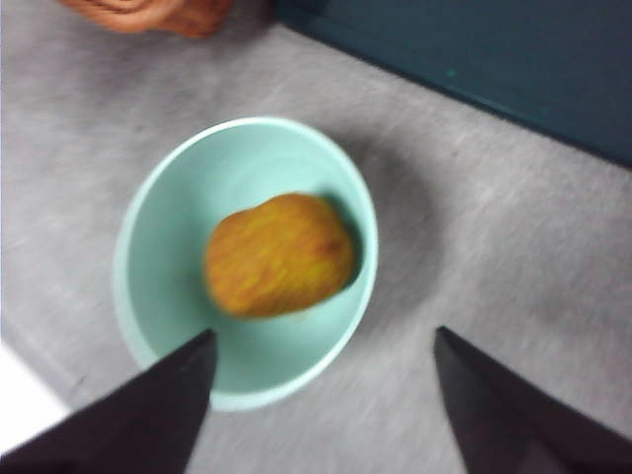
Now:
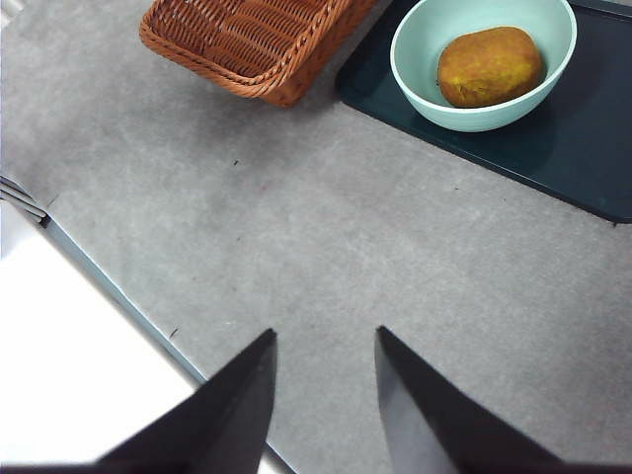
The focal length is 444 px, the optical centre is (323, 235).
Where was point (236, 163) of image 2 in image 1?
[139, 129]
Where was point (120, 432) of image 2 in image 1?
out of view
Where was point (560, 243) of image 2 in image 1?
[620, 236]
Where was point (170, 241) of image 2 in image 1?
[63, 249]
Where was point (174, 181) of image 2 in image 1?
[60, 160]
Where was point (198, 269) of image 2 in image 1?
[103, 289]
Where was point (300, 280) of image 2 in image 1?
hidden
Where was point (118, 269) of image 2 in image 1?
[2, 290]
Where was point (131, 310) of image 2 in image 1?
[26, 348]
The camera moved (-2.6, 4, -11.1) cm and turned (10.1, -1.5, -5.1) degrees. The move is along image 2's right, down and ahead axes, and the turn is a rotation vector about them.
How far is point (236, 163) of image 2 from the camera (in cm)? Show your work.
Same point in image 1: (139, 129)
Lens distortion: small
With the camera's turn undone = (139, 129) rotated by (-10.1, 1.5, 5.1) degrees = (164, 195)
Disparity in x = 164 - 236 = -72 px
Pixels from centre = 164 - 323 = -159 px
Depth = (focal length * move right - pixels from centre * move ahead) / disparity = (444 * (-2.6) - (-159) * (-11.1)) / (-72) = (-1154.4 - 1764.9) / (-72) = -2919.3 / (-72) = 40.5 cm
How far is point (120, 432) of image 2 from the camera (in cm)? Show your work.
Same point in image 1: out of view, so can't triangulate
Depth: about 34.4 cm
